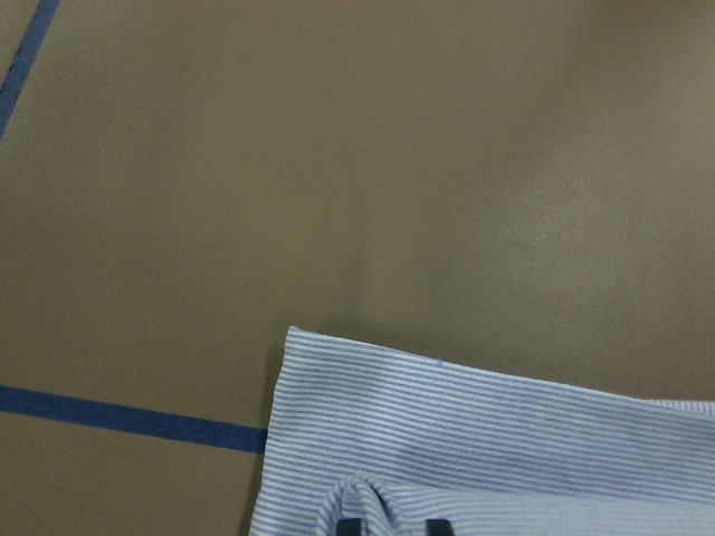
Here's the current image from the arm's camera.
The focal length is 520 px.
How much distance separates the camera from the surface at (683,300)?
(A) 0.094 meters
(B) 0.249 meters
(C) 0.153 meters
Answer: B
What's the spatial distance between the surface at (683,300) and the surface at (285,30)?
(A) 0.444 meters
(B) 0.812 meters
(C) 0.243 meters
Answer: C
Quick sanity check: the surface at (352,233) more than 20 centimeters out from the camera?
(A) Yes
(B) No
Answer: A
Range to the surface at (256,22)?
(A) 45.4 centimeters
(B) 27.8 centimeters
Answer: B
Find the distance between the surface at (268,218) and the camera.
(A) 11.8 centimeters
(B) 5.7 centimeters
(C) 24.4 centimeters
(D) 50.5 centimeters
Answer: C
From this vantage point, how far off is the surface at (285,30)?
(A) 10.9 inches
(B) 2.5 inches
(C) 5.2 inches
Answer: A
